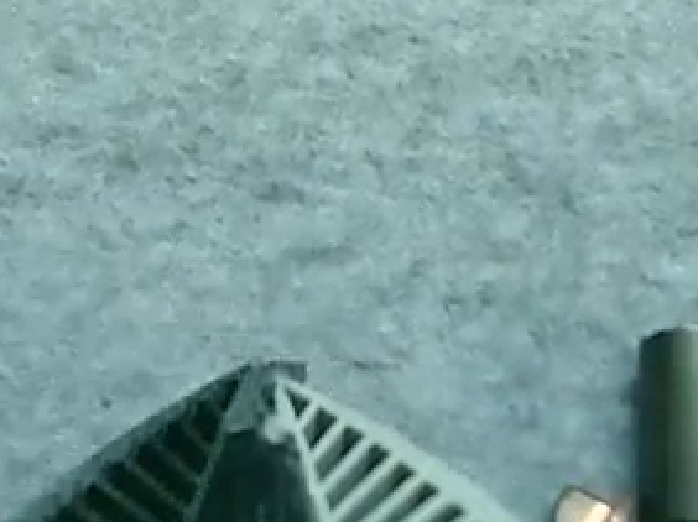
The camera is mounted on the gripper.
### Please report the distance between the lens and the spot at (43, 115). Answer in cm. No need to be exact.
around 23 centimeters

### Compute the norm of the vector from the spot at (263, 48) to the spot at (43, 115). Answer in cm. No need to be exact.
around 5 centimeters

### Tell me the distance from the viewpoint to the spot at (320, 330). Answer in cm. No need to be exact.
around 21 centimeters

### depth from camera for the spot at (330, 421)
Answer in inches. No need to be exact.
around 5 inches

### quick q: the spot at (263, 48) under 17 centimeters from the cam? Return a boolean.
false

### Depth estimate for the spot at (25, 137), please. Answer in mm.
around 229 millimeters

